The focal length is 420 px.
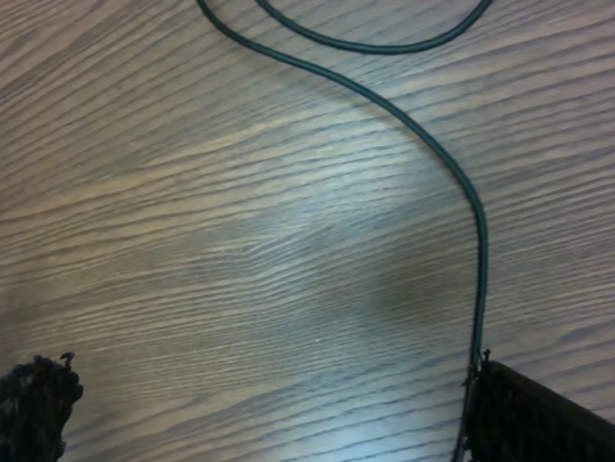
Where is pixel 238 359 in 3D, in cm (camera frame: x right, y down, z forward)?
(-4.6, 8.6, 27.4)

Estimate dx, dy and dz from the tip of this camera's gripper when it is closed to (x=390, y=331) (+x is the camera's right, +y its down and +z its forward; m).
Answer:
(0.057, 0.027, 0.162)

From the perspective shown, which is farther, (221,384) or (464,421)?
(221,384)

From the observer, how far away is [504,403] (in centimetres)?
8.7

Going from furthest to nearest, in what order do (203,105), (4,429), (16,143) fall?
(16,143), (203,105), (4,429)

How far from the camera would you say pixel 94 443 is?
29.7 centimetres

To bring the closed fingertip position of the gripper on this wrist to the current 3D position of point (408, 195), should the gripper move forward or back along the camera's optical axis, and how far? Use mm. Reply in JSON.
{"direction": "forward", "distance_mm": 155}

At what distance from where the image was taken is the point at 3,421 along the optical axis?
2.63 inches

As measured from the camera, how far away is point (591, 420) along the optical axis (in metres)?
0.071

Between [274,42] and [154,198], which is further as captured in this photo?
[154,198]

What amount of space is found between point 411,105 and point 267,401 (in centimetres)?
20.5

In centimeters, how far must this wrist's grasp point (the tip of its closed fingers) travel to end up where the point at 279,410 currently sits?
19.6

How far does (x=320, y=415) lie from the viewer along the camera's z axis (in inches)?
10.54

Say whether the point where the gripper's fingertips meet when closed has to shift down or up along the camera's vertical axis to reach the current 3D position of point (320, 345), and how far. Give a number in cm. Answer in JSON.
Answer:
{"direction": "down", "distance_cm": 3.8}

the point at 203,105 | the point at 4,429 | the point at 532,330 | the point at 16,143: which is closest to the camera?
the point at 4,429

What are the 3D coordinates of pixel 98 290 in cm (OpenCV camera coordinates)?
(-15.1, 4.3, 28.7)

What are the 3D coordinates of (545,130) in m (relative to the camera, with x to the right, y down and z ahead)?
(0.129, -0.055, 0.236)

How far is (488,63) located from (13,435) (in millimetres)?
261

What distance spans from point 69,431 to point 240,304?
0.568 feet

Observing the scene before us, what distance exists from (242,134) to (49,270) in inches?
7.01

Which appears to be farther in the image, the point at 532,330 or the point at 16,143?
the point at 16,143

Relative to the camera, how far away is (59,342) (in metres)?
0.296

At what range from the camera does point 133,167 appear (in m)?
0.276

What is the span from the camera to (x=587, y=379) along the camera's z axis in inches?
9.52

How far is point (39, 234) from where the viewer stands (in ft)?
0.959

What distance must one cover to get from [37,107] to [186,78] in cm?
11.9

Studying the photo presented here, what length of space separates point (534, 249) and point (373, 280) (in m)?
0.090
